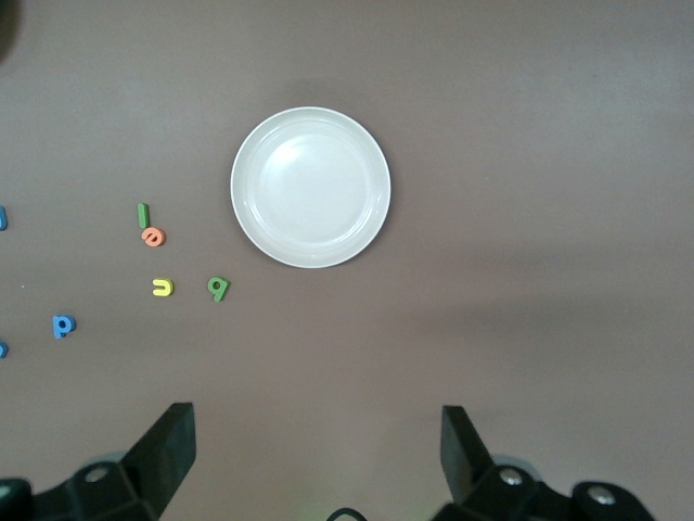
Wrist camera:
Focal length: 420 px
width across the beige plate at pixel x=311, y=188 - 8in
